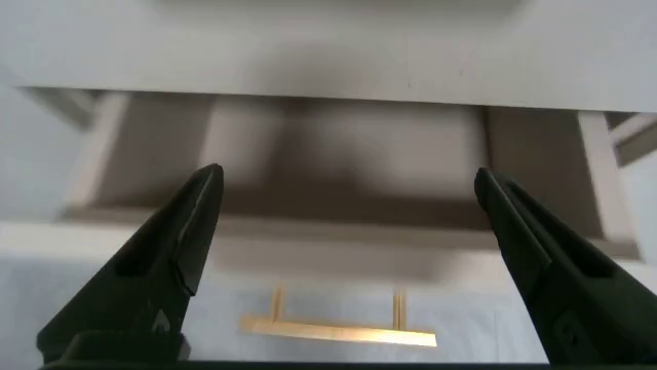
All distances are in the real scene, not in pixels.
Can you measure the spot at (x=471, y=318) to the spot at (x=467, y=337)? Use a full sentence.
The Euclidean distance from the spot at (x=471, y=318) to the spot at (x=467, y=337) measures 3.7 cm.
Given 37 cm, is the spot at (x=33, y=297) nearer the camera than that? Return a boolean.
false
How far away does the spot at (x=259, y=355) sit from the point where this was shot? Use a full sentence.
Relative to the camera, the spot at (x=259, y=355) sits at a depth of 64.7 cm.
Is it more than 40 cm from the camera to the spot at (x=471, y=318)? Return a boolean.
true
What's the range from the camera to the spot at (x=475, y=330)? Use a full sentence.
In camera coordinates, the spot at (x=475, y=330) has a depth of 64.5 cm.
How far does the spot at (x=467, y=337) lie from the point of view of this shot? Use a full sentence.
Relative to the camera, the spot at (x=467, y=337) sits at a depth of 64.2 cm.
